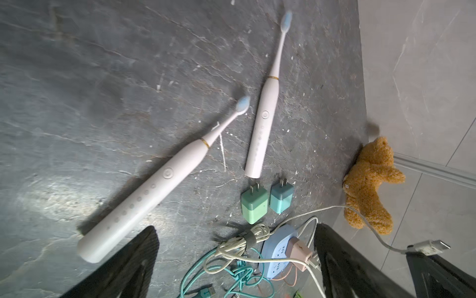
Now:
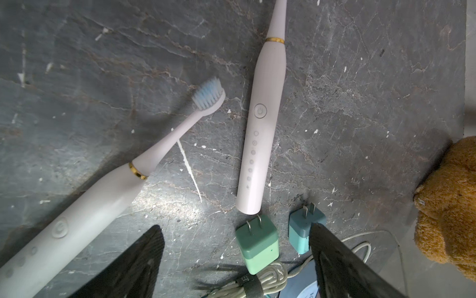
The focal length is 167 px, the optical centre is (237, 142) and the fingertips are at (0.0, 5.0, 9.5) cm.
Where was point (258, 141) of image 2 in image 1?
[263, 132]
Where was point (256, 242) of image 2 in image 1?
[256, 198]
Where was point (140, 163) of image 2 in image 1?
[206, 139]
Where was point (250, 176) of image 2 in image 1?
[256, 153]
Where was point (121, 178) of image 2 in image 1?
[199, 146]
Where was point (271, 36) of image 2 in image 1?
[272, 75]
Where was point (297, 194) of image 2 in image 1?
[276, 173]
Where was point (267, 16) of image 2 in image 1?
[268, 63]
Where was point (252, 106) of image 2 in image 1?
[260, 111]
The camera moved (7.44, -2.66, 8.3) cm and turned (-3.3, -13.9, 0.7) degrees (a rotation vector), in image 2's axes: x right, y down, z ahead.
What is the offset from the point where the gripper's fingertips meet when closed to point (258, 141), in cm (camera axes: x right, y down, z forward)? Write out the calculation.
In image 1: (263, 132)
Lens distortion: small
With the camera's turn undone = (263, 132) rotated by (3.3, 13.9, -0.7) degrees = (307, 121)
Shift in x = 307 − 258 = 49 px
Pixels from centre = 307 − 237 = 70 px
Depth = (focal length × move right − pixels from centre × move ahead) / shift = (167 × 7.44 − 70 × 8.3) / 49 = (1242.48 − 581) / 49 = 661.48 / 49 = 13.5 cm
Right of the camera = (x − centre x) × depth / focal length = (258 − 237) × 13.5 / 167 = 1.7 cm
Down from the camera = (y − centre y) × depth / focal length = (141 − 142) × 13.5 / 167 = -0.1 cm
Offset = (right, down, depth) − fingertips = (1.7, -0.1, 13.5) − (0.0, 5.0, 9.5) = (1.7, -5.1, 4.0) cm
Is that point where the fingertips would close? no
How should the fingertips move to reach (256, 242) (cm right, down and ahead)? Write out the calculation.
In image 1: (256, 198)
Lens distortion: small
With the camera's turn undone = (256, 198) rotated by (3.3, 13.9, -0.7) degrees = (299, 190)
Shift in y = 190 − 242 = -52 px
Pixels from centre = 190 − 142 = 48 px
Depth = (focal length × move down − pixels from centre × move ahead) / shift = (167 × (-2.66) − 48 × 8.3) / (-52) = (-444.22 − 398.4) / (-52) = -842.62 / (-52) = 16.2 cm
Right of the camera ≈ 1.9 cm
Down from the camera ≈ 9.1 cm
Offset = (right, down, depth) − fingertips = (1.9, 9.1, 16.2) − (0.0, 5.0, 9.5) = (1.9, 4.1, 6.7) cm
Is that point where the fingertips would close? no
